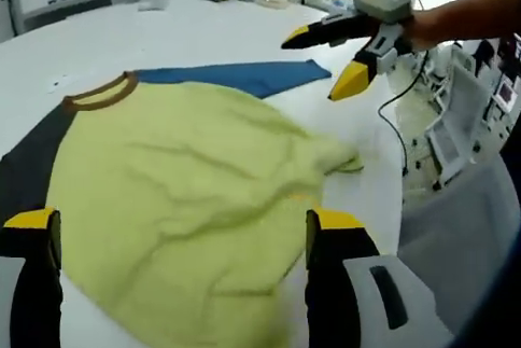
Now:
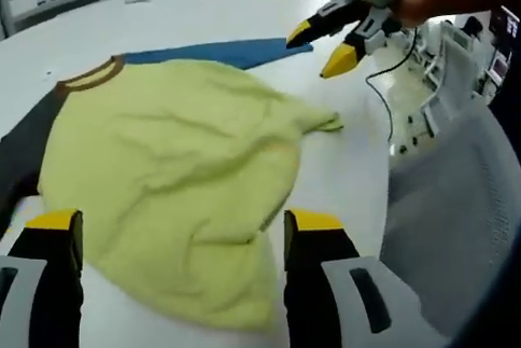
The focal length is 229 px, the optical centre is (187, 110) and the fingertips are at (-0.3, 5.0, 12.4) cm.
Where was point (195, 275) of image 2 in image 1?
[214, 325]
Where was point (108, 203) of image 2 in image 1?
[121, 246]
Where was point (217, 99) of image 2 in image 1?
[237, 132]
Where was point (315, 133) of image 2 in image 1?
[336, 174]
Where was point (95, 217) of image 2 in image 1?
[107, 260]
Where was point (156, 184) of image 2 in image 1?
[174, 231]
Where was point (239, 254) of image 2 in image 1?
[259, 306]
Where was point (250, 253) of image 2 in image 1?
[270, 305]
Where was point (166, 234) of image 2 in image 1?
[184, 284]
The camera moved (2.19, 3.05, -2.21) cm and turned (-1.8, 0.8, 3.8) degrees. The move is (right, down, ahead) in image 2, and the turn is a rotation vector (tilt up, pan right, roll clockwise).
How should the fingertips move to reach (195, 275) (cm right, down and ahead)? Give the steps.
Match in image 1: (214, 325)
Lens distortion: too large to triangulate
Depth by eye ≈ 14.0 cm
Right of the camera ≈ 0.6 cm
Down from the camera ≈ 12.4 cm
Offset = (right, down, depth) − fingertips = (0.6, 12.4, 14.0) − (-0.3, 5.0, 12.4) = (0.9, 7.4, 1.6) cm
Would closing now pinch that exact spot? no
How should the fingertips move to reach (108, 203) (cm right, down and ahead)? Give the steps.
Match in image 1: (121, 246)
Lens distortion: too large to triangulate
Depth by eye ≈ 18.9 cm
Right of the camera ≈ -7.3 cm
Down from the camera ≈ 8.5 cm
Offset = (right, down, depth) − fingertips = (-7.3, 8.5, 18.9) − (-0.3, 5.0, 12.4) = (-7.0, 3.5, 6.5) cm
Would closing now pinch that exact spot? no
